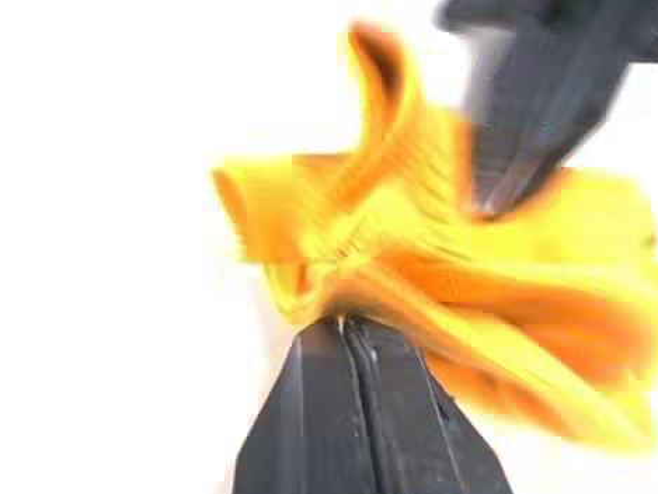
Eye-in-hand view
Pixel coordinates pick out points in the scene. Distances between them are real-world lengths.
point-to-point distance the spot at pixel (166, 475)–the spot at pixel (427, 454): 8.9 centimetres
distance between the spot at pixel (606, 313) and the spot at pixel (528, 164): 4.8 centimetres
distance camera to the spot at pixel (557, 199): 15.3 centimetres
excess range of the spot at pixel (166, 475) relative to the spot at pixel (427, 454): 6.7 centimetres
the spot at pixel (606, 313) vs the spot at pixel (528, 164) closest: the spot at pixel (606, 313)
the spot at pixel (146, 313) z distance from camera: 15.1 centimetres
